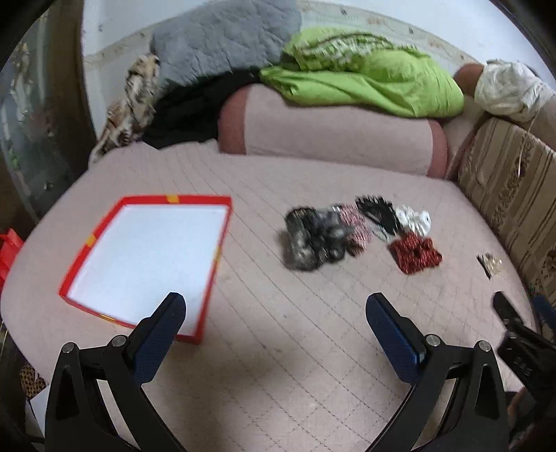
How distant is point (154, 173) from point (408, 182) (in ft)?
2.419

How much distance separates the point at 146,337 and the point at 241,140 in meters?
0.639

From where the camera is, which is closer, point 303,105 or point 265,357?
point 265,357

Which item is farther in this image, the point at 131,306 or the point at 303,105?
the point at 303,105

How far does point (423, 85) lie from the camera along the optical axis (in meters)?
0.441

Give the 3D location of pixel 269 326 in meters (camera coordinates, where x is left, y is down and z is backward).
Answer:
(0.009, 0.117, -0.249)

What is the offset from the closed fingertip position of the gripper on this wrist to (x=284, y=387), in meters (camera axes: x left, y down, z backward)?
(-0.009, 0.136, -0.060)

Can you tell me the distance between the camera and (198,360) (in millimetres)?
207

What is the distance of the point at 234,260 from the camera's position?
0.323 m

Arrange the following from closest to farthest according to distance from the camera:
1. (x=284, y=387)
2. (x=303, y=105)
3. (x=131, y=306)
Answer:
(x=284, y=387)
(x=131, y=306)
(x=303, y=105)

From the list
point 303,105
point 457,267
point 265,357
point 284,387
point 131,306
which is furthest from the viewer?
point 303,105

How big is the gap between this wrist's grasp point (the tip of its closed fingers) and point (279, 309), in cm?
15.2

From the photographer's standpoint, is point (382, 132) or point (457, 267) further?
point (382, 132)

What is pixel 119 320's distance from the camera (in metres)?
0.220

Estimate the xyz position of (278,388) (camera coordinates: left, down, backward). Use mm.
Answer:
(-2, 170, -190)

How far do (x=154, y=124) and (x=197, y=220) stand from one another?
568 millimetres

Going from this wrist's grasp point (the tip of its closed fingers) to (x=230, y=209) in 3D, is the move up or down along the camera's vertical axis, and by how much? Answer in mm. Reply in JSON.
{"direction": "up", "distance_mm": 79}

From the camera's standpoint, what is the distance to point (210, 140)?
0.677 metres

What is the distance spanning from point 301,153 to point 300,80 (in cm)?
23.3

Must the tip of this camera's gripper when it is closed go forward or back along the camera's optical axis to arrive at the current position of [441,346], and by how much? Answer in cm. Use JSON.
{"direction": "back", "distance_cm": 7.5}

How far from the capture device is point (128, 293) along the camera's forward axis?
0.252m

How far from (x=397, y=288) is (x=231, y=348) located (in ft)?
0.846

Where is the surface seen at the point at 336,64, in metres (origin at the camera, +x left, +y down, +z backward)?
(-0.185, -0.518, -0.487)

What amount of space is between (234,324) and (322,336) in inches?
4.35

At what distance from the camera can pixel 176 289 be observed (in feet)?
0.888

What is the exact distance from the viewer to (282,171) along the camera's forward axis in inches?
20.97

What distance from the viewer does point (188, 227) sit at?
0.364 m
